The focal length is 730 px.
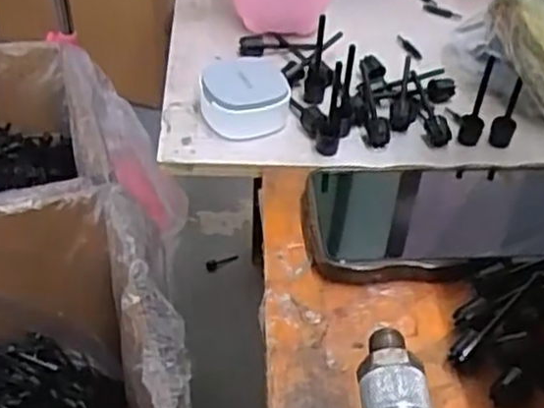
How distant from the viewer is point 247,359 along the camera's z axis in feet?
4.408

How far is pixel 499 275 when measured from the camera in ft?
1.223

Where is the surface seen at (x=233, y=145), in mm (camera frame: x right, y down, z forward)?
(-24, -37, 458)

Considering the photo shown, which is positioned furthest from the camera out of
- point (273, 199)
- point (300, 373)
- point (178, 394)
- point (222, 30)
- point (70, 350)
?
point (70, 350)

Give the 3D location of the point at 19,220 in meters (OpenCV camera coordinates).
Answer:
(-0.266, 0.018, 0.779)

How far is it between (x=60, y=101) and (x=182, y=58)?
54.6 cm

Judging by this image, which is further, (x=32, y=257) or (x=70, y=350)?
(x=70, y=350)

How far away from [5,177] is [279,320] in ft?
2.332

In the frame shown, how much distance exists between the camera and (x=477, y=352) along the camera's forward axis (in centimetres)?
34.1

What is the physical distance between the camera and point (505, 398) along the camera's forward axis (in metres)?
0.326

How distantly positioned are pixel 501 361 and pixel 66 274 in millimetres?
573

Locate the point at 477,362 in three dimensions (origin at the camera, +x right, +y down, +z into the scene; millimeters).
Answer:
(96, 73, 339)

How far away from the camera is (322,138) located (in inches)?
18.08

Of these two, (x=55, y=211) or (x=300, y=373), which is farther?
(x=55, y=211)

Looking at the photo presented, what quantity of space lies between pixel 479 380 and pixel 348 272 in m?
0.083

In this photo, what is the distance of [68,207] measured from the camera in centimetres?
79.6

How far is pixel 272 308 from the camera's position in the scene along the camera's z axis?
0.369 meters

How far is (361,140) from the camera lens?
481mm

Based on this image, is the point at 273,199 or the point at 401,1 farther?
the point at 401,1

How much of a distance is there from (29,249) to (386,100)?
46.1 centimetres

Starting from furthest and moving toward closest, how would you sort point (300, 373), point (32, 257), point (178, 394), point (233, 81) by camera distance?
point (32, 257), point (178, 394), point (233, 81), point (300, 373)

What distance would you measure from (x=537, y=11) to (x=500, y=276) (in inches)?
5.22

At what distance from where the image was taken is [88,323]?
866 millimetres
